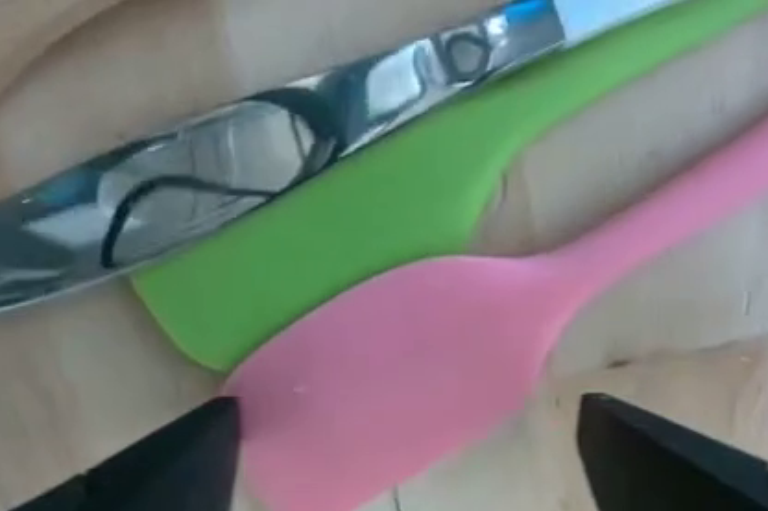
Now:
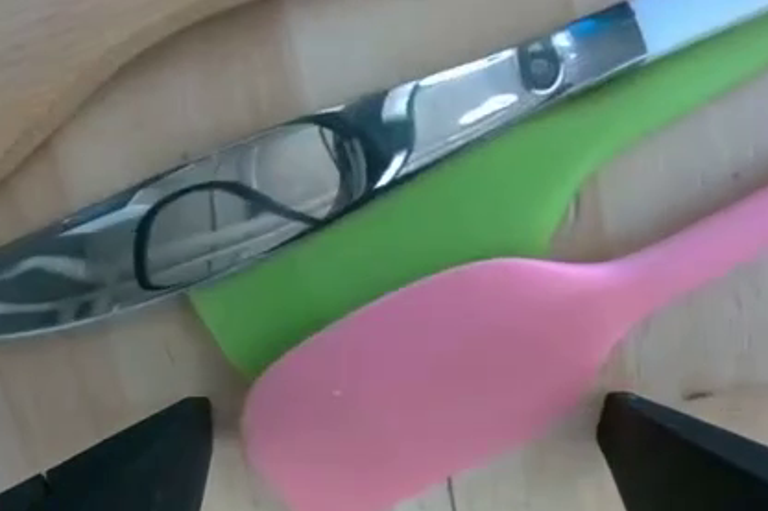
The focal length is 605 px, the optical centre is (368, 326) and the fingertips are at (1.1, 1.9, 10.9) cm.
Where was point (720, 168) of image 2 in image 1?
[639, 147]
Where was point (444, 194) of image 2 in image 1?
[377, 175]
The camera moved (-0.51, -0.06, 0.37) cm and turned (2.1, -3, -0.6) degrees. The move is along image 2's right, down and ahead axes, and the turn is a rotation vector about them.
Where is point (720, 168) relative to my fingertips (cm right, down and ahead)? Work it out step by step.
Same point in image 1: (639, 147)
Lens distortion: small
Without the rotation = (639, 147) rotated by (-2.1, 3, 0.6) degrees = (677, 170)
Disparity in x = 677 - 720 = -43 px
Pixels from centre = 677 - 368 = 309 px
Depth = (focal length * move right - pixels from centre * move ahead) / disparity = (605 * (-0.51) - 309 * 0.37) / (-43) = (-308.55 - 114.33) / (-43) = -422.88 / (-43) = 9.8 cm
Right of the camera = (x - centre x) * depth / focal length = (720 - 368) * 9.8 / 605 = 5.7 cm
Down from the camera = (y - centre y) * depth / focal length = (168 - 326) * 9.8 / 605 = -2.6 cm
Offset = (right, down, depth) - fingertips = (5.7, -2.6, 9.8) - (1.1, 1.9, 10.9) = (4.6, -4.5, -1.1) cm
Between the fingers? no
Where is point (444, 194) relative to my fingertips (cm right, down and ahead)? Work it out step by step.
Same point in image 1: (377, 175)
Lens distortion: small
Without the rotation = (377, 175) rotated by (-2.1, 3, 0.6) degrees = (410, 198)
Disparity in x = 410 - 444 = -34 px
Pixels from centre = 410 - 368 = 42 px
Depth = (focal length * move right - pixels from centre * move ahead) / disparity = (605 * (-0.51) - 42 * 0.37) / (-34) = (-308.55 - 15.54) / (-34) = -324.09 / (-34) = 9.5 cm
Right of the camera = (x - centre x) * depth / focal length = (444 - 368) * 9.5 / 605 = 1.2 cm
Down from the camera = (y - centre y) * depth / focal length = (194 - 326) * 9.5 / 605 = -2.1 cm
Offset = (right, down, depth) - fingertips = (1.2, -2.1, 9.5) - (1.1, 1.9, 10.9) = (0.1, -4.0, -1.4) cm
Between the fingers? no
